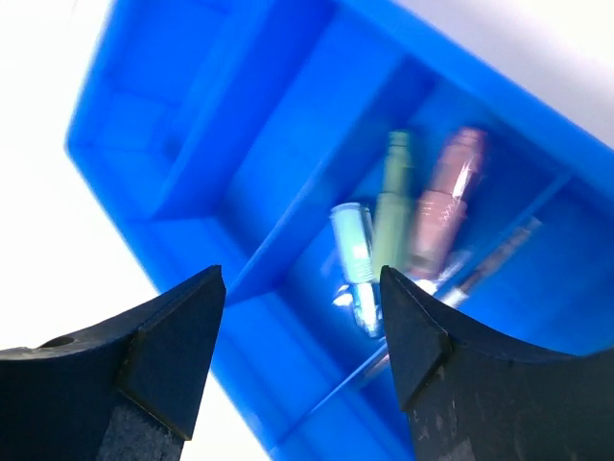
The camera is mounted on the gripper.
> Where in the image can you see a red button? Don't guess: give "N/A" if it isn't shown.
N/A
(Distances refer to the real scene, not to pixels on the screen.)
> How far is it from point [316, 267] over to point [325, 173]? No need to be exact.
About 81 mm apart.
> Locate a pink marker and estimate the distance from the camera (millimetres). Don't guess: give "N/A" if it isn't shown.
[444, 204], 197 mm
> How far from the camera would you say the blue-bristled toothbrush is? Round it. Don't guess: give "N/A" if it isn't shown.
N/A
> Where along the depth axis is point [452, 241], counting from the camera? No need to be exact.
I'd estimate 204 mm.
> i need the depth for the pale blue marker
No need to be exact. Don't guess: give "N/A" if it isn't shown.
The pale blue marker sits about 222 mm away.
